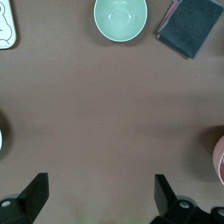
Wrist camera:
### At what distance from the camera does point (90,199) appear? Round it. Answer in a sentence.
Point (90,199) sits about 0.62 m away.

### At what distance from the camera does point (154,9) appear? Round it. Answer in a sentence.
Point (154,9) sits about 0.45 m away.

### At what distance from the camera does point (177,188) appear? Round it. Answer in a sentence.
Point (177,188) sits about 0.60 m away.

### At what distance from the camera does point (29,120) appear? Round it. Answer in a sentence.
Point (29,120) sits about 0.53 m away.

